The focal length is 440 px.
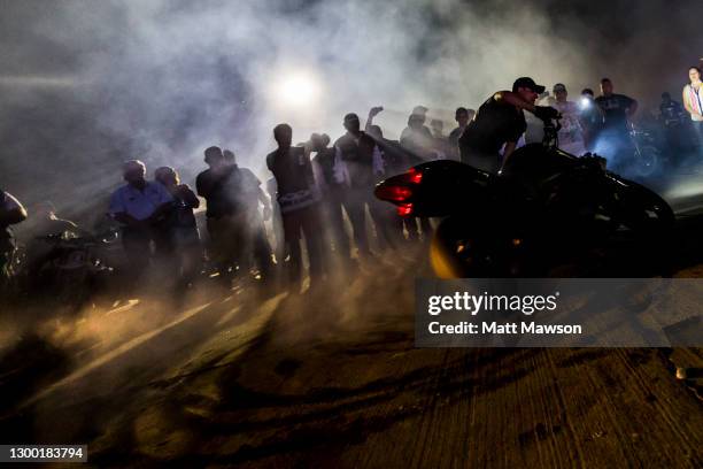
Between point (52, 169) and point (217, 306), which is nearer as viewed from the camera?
point (217, 306)

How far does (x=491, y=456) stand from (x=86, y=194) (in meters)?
17.3

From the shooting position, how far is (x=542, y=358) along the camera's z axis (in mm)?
2559

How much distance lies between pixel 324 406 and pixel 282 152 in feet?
13.6

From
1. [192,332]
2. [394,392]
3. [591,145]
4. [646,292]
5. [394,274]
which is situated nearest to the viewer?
[394,392]

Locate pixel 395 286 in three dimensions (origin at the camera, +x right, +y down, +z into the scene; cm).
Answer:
(49, 58, 490)

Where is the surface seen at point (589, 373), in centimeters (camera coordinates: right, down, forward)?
(123, 72, 227)

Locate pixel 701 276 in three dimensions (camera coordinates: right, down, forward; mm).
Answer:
(2630, 315, 3309)

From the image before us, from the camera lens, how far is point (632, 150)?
28.3 feet

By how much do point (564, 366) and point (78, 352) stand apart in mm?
4365

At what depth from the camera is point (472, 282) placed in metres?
3.13

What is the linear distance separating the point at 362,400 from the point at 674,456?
135 centimetres

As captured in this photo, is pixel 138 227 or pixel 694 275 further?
pixel 138 227

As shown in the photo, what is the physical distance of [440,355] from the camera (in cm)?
281

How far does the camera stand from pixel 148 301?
629 centimetres

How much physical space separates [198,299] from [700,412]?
18.8 ft

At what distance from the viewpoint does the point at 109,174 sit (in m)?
16.8

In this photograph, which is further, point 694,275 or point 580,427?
point 694,275

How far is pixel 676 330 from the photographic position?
2.56 metres

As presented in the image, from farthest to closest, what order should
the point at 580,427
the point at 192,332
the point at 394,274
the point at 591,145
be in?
the point at 591,145
the point at 394,274
the point at 192,332
the point at 580,427

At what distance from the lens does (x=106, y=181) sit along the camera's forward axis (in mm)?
16625

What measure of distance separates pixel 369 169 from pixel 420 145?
1.86 meters

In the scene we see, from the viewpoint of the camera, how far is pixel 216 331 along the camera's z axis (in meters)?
4.34
